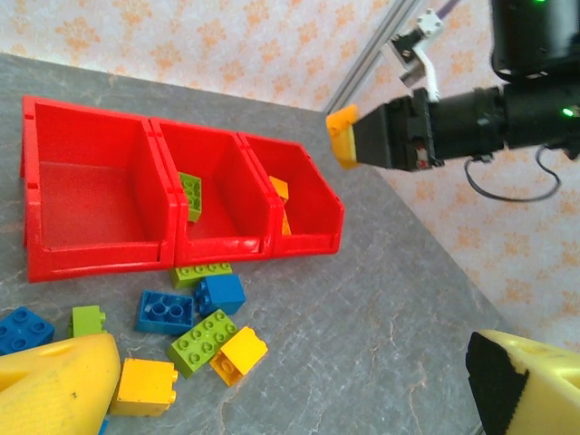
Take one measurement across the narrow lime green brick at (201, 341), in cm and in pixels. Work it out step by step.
Real size ≈ 3.2 cm
Edge pixels: (191, 329), (213, 355)
Size in the image = √((213 − 191)² + (355 − 329)²) = 34 px
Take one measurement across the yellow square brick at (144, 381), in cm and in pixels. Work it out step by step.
Real size ≈ 4.2 cm
Edge pixels: (141, 415), (147, 360)
Size in the image = √((147 − 141)² + (415 − 360)²) = 55 px
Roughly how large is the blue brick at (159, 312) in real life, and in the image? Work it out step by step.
Real size ≈ 4.9 cm
Edge pixels: (139, 310), (193, 317)
Size in the image = √((193 − 139)² + (317 − 310)²) = 54 px
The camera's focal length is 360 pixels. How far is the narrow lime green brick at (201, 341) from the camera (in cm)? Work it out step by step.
Depth = focal length × real size / size in the image = 360 × 3.2 / 34 = 33.9 cm
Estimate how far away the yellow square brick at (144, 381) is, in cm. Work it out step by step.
Depth = focal length × real size / size in the image = 360 × 4.2 / 55 = 27.5 cm
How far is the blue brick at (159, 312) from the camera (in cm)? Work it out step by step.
Depth = focal length × real size / size in the image = 360 × 4.9 / 54 = 32.7 cm
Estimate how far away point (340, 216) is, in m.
0.497
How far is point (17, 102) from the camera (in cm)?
43.7
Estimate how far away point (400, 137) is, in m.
0.325
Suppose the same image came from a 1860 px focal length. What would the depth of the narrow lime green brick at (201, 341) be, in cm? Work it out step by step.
Depth = focal length × real size / size in the image = 1860 × 3.2 / 34 = 175.1 cm
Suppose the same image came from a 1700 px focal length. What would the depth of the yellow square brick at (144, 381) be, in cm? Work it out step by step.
Depth = focal length × real size / size in the image = 1700 × 4.2 / 55 = 129.8 cm
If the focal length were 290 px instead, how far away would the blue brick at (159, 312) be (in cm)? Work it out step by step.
Depth = focal length × real size / size in the image = 290 × 4.9 / 54 = 26.3 cm
